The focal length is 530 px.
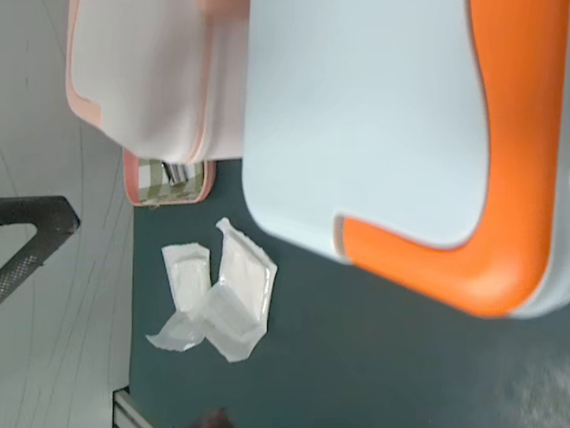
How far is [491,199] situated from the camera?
0.139 m

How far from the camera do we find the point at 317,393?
48.7 centimetres

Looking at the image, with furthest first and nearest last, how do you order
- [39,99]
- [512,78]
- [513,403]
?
[39,99] → [513,403] → [512,78]

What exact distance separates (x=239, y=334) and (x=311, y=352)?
108 millimetres

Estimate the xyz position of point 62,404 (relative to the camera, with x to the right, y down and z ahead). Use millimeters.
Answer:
(-266, 222, 851)

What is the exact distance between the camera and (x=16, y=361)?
80.9 centimetres

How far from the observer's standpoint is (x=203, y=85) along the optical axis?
1.079 ft

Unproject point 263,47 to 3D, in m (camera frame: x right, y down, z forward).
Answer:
(-0.008, -0.065, 0.230)

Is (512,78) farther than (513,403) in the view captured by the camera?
No

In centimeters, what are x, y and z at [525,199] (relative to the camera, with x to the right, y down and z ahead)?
(6.4, -0.3, 13.3)

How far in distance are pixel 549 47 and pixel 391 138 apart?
2.39 inches

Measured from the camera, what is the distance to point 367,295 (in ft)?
1.391

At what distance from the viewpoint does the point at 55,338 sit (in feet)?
2.712

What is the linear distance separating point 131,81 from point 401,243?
22.7cm

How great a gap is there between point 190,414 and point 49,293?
245mm

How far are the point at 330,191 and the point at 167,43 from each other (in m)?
0.166

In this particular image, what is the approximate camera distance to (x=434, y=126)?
156 millimetres

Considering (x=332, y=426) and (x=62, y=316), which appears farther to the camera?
(x=62, y=316)

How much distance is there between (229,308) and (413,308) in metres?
0.258

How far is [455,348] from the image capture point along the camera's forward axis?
352mm

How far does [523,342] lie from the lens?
12.04 inches

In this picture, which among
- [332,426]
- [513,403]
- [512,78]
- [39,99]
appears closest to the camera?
[512,78]
